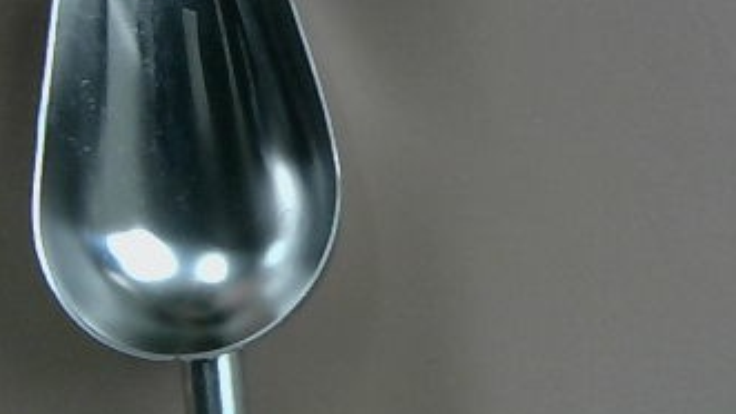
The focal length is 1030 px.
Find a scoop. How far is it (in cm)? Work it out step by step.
Pixel: (185, 154)
Edges: (47, 279), (314, 279)
Size in pixels = 314 - 47 = 267 px
Physical size ≈ 8.1 cm
Depth = focal length · physical size / size in pixels = 1030 · 8.1 / 267 = 31.2 cm
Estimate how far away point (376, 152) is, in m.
0.349
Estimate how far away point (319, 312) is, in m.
0.352
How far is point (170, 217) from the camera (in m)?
0.329
